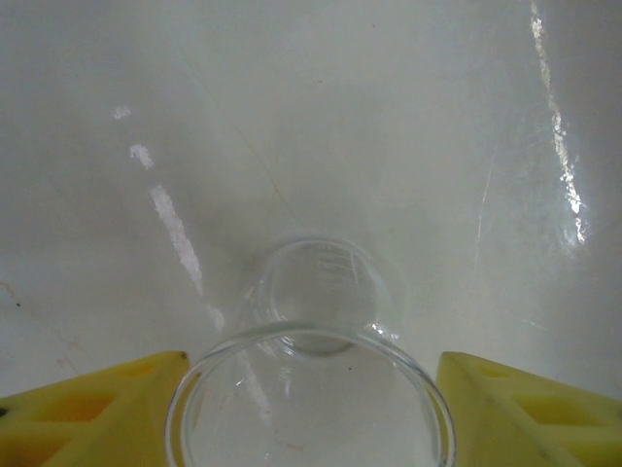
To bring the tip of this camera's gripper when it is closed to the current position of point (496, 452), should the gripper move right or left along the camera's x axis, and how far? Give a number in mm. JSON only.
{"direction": "right", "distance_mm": 30}

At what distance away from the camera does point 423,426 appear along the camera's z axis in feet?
0.432

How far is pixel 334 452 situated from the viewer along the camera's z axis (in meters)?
0.136

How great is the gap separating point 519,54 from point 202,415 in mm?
150

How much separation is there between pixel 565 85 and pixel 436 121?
0.035 metres

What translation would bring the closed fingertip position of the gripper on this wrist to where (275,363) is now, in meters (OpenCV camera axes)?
(-0.013, 0.010, 0.034)

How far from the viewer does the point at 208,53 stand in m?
0.104

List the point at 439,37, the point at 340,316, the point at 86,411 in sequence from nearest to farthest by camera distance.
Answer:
1. the point at 86,411
2. the point at 439,37
3. the point at 340,316

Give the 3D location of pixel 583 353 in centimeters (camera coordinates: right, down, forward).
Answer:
(8.9, 3.9, 12.2)

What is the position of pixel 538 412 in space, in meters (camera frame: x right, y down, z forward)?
(0.043, 0.034, 0.071)

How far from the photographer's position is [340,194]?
0.113 meters

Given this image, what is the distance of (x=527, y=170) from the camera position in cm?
10.9

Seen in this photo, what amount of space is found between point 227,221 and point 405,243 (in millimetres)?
54

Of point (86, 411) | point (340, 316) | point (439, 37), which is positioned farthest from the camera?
point (340, 316)

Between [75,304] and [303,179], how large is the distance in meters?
0.086

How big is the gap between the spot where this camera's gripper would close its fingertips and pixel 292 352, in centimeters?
3.4

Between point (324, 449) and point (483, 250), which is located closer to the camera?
point (483, 250)

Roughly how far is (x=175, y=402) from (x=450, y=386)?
0.060 m

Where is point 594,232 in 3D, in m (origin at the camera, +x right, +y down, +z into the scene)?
(0.085, 0.000, 0.112)

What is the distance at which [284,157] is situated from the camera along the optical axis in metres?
0.111

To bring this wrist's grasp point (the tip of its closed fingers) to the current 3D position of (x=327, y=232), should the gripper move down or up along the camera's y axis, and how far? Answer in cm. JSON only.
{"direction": "up", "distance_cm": 3.4}

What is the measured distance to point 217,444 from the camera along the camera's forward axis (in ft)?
0.451

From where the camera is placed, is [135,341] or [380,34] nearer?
[380,34]

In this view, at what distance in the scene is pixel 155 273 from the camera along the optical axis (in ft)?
0.399

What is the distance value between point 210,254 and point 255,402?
55 millimetres

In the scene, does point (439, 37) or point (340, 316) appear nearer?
point (439, 37)

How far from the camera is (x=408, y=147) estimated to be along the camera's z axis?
10.8cm
